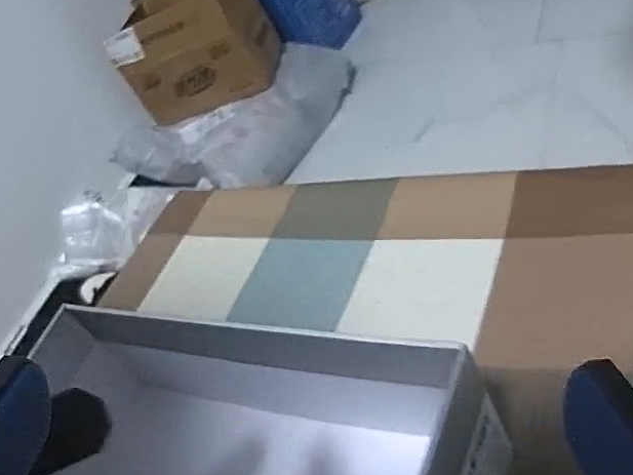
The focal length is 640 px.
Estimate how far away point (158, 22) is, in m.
1.09
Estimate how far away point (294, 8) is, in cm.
127.9
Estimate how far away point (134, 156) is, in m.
1.20
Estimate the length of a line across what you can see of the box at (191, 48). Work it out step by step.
Physical size: about 28.9 cm
Edges: (127, 82), (263, 11)
Size in pixels = sqrt((263 - 127)^2 + (82 - 11)^2) = 153 px
